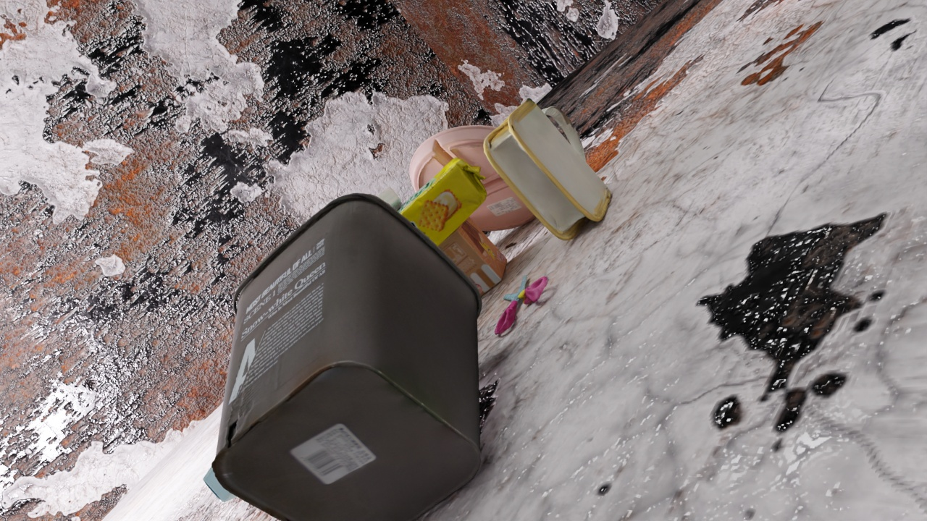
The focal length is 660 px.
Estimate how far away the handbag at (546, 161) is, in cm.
83.6
